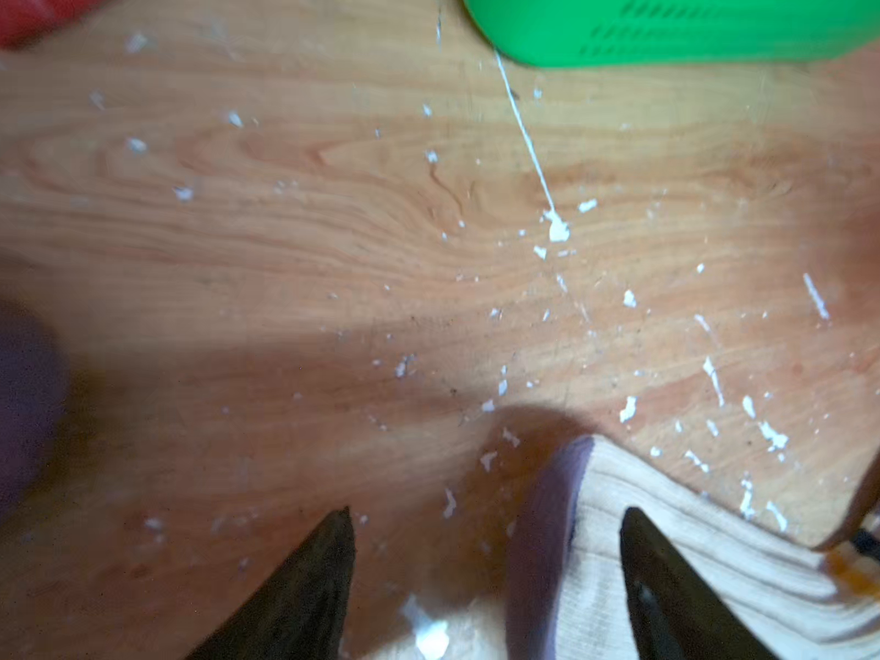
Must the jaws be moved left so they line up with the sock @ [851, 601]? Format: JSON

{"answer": false}

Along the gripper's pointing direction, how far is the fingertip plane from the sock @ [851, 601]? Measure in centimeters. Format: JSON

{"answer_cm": 3.3}

